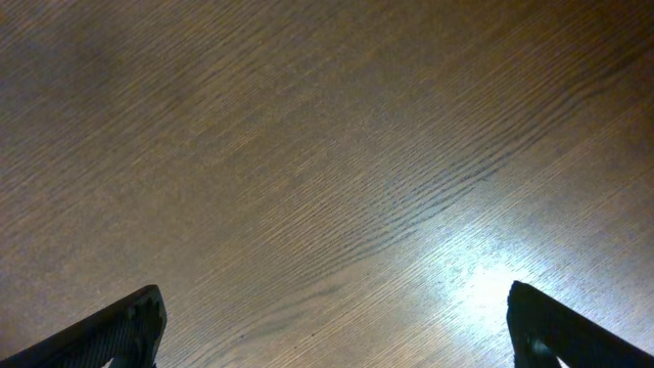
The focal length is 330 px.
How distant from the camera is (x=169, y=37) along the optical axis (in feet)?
0.753

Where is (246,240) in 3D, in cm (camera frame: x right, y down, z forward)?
(-5.9, 4.4, 25.2)

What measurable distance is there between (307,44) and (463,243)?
0.649 feet

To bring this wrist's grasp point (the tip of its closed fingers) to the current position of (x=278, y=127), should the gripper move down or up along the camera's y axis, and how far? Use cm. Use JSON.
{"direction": "up", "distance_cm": 7.6}

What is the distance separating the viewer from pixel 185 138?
0.784 feet

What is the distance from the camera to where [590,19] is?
25.6cm

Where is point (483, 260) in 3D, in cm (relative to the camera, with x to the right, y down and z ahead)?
(13.2, 6.4, 27.3)

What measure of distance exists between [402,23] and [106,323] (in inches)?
9.88

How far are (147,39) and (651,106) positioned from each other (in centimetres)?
39.5

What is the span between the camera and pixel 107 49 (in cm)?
22.6

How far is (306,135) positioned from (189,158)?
8.7 cm

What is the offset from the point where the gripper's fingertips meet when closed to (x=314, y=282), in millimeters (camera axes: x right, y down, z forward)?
(-8, 44, 167)

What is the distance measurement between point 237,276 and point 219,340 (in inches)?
2.18

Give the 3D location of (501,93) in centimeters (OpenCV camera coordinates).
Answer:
(13.8, -7.0, 25.7)

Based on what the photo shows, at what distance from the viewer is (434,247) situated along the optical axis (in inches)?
10.54

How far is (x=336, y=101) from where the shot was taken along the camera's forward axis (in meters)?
0.246

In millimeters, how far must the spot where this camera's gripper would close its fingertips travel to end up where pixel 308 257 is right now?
166

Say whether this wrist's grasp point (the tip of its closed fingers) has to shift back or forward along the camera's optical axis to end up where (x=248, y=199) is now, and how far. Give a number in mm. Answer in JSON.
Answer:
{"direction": "forward", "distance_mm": 154}

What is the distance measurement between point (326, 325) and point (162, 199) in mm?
160

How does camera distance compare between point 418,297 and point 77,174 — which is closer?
point 77,174

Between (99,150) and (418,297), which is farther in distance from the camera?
(418,297)

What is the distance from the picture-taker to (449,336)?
27.9 centimetres

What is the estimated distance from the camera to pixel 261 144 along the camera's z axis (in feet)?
0.803

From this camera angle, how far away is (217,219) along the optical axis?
0.814 ft

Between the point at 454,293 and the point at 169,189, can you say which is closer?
the point at 169,189
